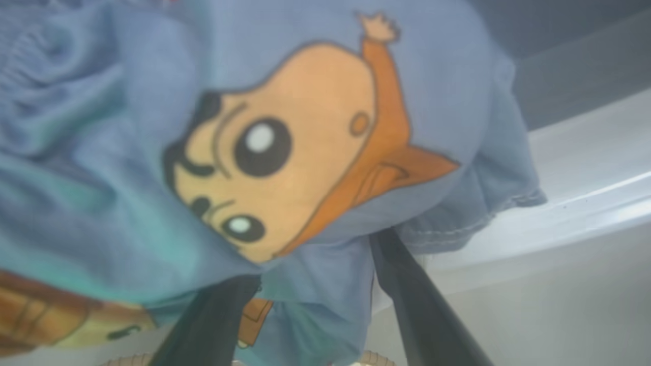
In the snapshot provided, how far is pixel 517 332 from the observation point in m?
0.38

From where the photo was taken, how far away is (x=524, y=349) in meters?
0.36

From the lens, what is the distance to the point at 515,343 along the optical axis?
0.37 metres

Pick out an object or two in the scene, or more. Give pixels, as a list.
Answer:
- clothes (284,152)
